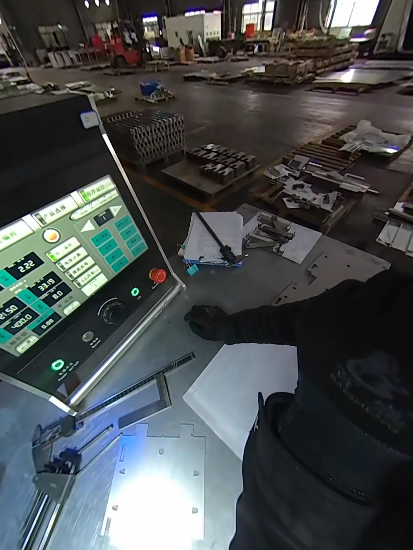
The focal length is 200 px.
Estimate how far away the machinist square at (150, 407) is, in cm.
50.0
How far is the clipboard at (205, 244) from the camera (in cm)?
87.4
